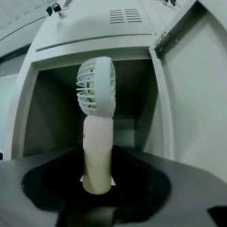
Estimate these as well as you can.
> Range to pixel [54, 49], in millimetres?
Estimated at 156 mm.
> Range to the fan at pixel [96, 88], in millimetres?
Estimated at 81 mm.
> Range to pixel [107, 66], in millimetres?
Estimated at 81 mm.
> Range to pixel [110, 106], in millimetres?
Estimated at 90 mm.
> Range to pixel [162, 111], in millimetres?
Estimated at 127 mm.
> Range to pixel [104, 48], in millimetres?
Estimated at 147 mm.
